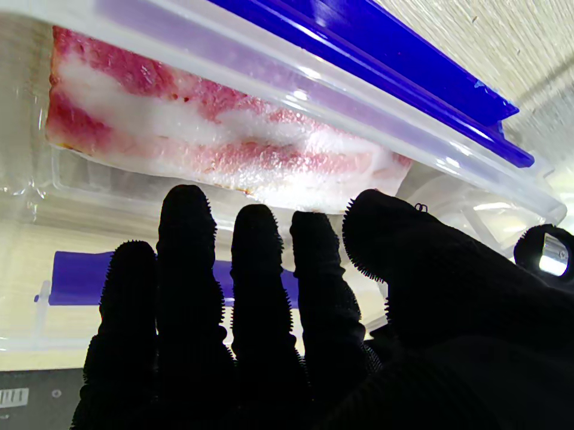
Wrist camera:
<question>Is the surface at x=27, y=113 at a shallower depth than the surface at x=143, y=224?</question>
<answer>Yep</answer>
<question>what depth is the surface at x=479, y=412 at
Use millimetres. Leave out the unit.</question>
<answer>44</answer>
<question>How long would a straight line from the surface at x=522, y=141 to the surface at x=249, y=218 be in millimetres? Leave out the unit.</question>
<answer>182</answer>
